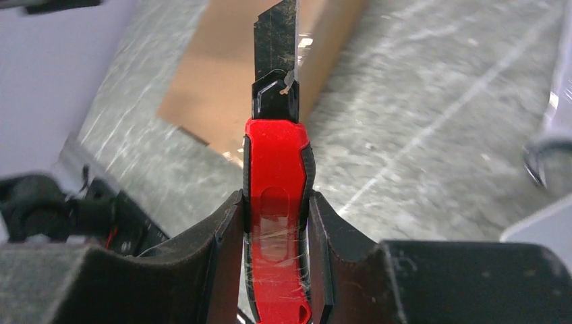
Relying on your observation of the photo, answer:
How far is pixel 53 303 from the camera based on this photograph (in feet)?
0.103

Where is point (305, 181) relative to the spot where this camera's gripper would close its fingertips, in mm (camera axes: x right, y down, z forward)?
(12, -10, -22)

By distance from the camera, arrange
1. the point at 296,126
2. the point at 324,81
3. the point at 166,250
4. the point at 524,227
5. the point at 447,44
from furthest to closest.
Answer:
the point at 324,81 > the point at 447,44 > the point at 524,227 > the point at 296,126 > the point at 166,250

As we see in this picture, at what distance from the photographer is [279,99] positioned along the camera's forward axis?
4.83 inches

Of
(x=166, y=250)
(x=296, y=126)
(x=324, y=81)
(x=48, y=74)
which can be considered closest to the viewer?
(x=166, y=250)

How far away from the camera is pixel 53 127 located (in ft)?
2.061

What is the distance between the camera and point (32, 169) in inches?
24.87

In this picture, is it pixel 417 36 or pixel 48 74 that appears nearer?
pixel 417 36

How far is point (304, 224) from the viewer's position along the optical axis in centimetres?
13.4

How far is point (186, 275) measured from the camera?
60 mm

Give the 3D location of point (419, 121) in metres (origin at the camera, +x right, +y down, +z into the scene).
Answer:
(0.120, -0.037, 0.273)

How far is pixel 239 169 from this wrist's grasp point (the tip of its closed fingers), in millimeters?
233

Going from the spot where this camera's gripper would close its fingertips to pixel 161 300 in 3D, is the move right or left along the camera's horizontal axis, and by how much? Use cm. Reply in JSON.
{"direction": "left", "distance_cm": 1.8}

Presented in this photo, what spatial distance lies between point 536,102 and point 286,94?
0.224m

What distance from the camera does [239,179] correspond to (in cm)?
37.0

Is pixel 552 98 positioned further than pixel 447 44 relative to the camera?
No

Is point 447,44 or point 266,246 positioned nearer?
point 266,246

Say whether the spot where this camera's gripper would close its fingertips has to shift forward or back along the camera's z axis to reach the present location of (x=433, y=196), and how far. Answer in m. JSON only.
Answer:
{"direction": "forward", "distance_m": 0.104}

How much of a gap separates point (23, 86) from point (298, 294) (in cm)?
70.2

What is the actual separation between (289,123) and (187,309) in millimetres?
81

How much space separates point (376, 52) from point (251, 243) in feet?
0.841

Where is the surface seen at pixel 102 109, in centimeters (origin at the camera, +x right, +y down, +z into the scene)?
(-39.8, -10.9, 61.1)

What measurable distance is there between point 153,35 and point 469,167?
58.4 centimetres

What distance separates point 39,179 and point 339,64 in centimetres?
43.0

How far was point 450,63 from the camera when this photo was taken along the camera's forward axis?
26.9 centimetres

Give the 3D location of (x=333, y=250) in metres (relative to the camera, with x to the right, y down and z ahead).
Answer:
(0.010, 0.022, 0.072)

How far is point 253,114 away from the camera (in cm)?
12.7
